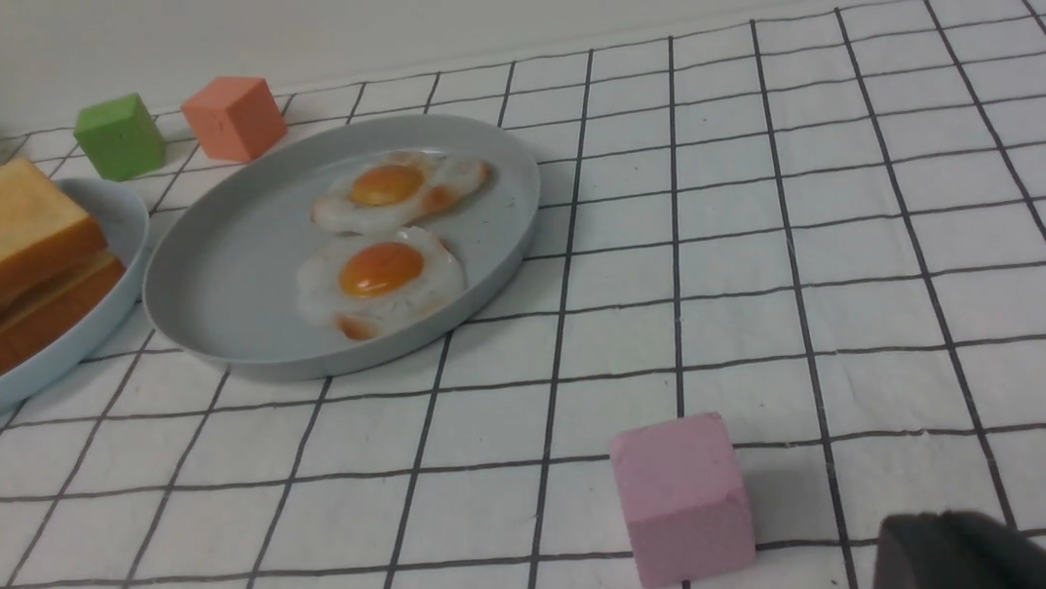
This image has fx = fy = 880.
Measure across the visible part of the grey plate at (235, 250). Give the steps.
Actual span ≈ 18.4 cm
Edge pixels: (156, 326), (538, 173)
Span in pixels = √((538 - 156)² + (326 - 173)²) = 412 px
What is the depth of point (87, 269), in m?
0.421
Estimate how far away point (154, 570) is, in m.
0.310
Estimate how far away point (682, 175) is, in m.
0.424
